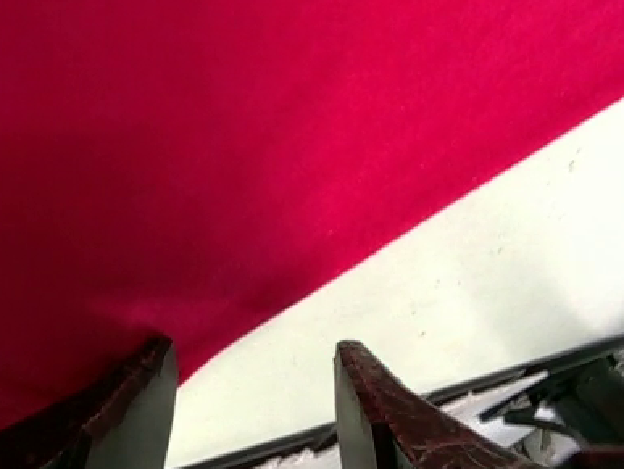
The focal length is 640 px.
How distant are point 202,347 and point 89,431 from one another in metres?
0.073

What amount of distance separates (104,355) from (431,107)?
0.087 meters

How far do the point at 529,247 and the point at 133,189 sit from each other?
159 mm

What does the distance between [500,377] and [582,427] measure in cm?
14.4

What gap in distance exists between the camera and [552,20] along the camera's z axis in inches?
4.85

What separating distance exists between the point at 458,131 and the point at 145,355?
0.081 m

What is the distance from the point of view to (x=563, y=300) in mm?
315

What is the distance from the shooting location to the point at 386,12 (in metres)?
0.100

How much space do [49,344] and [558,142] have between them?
0.431ft

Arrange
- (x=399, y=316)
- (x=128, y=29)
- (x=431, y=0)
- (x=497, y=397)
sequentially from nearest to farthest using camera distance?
(x=128, y=29) → (x=431, y=0) → (x=399, y=316) → (x=497, y=397)

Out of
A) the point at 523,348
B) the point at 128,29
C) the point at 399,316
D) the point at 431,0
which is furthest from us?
the point at 523,348

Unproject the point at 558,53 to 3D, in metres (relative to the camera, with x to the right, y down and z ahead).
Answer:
(0.050, -0.036, 0.133)

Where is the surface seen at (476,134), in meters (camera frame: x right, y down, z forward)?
(0.036, -0.022, 0.142)

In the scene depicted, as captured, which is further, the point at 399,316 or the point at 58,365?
the point at 399,316

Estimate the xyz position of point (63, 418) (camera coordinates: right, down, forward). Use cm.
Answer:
(-3.7, 2.7, 9.1)

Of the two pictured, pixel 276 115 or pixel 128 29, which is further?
pixel 276 115

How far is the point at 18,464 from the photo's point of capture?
0.071m

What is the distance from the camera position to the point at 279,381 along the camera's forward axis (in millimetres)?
206

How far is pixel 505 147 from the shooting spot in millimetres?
154

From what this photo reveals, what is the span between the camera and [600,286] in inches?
12.90

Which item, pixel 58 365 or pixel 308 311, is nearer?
pixel 58 365

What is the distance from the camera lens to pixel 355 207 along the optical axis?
14.2 cm

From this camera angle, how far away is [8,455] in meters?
0.075
